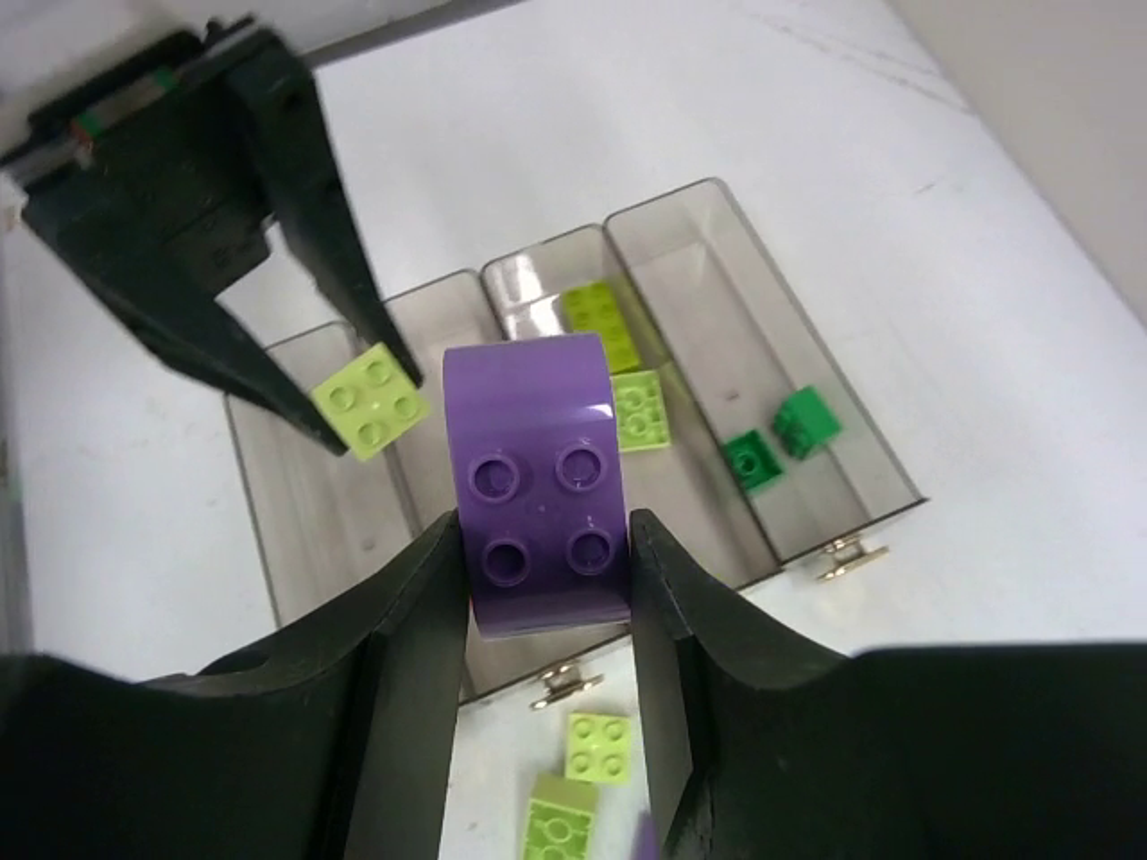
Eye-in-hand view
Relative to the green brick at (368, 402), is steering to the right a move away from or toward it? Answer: away from
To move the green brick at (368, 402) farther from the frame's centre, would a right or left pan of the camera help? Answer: right
